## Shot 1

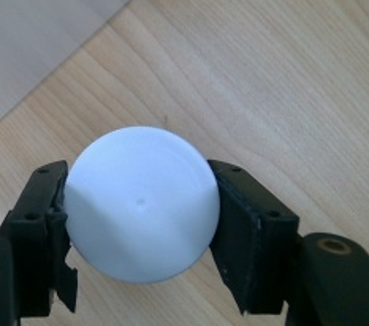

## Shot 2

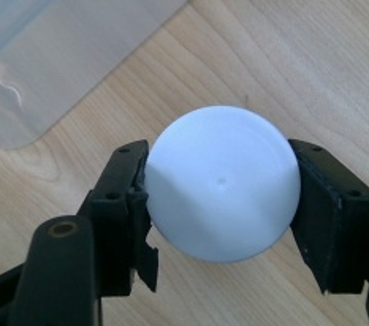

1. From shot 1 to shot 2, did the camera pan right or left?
left
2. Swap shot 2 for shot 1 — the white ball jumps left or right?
left
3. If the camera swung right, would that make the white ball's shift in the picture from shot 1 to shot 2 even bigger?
no
